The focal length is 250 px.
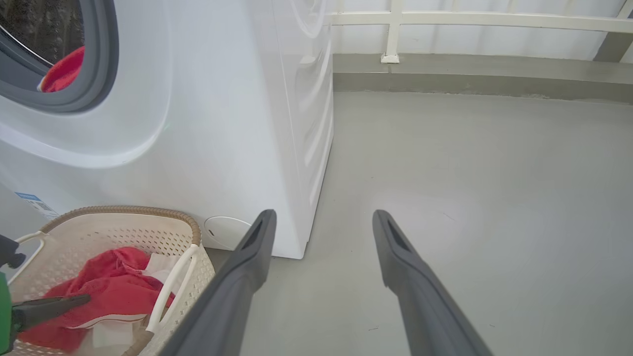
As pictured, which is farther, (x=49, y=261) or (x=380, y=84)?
(x=380, y=84)

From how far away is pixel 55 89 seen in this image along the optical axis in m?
0.29

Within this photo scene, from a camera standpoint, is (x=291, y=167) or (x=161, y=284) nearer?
(x=291, y=167)

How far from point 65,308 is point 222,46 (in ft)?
1.16

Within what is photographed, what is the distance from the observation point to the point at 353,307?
0.39 metres

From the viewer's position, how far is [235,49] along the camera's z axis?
0.21m

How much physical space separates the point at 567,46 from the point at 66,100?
155.4cm

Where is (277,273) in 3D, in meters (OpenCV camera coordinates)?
(-0.072, 0.176, 0.439)

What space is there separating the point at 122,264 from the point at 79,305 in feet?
0.38

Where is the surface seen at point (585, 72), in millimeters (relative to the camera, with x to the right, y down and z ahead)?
(1000, -396, 884)

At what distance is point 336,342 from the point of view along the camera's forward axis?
347mm

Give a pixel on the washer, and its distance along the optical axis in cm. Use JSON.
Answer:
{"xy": [222, 123], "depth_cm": 25.9}

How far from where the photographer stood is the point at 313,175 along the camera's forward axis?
0.47 metres

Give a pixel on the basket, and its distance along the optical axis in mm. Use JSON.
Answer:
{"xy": [123, 210], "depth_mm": 389}

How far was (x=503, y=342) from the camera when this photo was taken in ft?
1.09

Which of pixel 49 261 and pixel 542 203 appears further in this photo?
pixel 542 203

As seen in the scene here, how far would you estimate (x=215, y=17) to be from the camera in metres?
0.20

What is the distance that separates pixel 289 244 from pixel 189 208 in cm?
16.6

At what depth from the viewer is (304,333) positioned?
1.183ft
